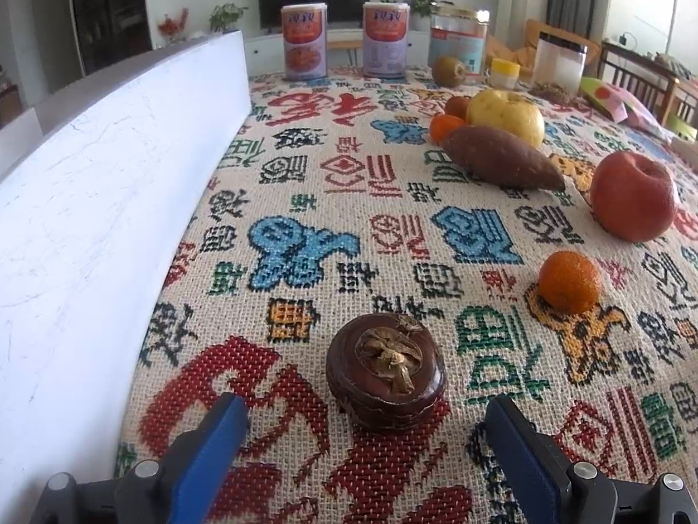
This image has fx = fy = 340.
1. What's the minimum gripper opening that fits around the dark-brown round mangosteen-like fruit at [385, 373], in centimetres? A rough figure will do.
Around 4 cm across.
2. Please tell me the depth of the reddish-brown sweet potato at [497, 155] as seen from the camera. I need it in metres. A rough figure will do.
Maybe 0.20 m.
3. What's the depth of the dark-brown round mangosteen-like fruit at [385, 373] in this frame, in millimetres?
105 mm from the camera.
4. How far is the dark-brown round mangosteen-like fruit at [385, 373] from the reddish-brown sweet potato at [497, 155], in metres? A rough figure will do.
It comes to 0.17 m.
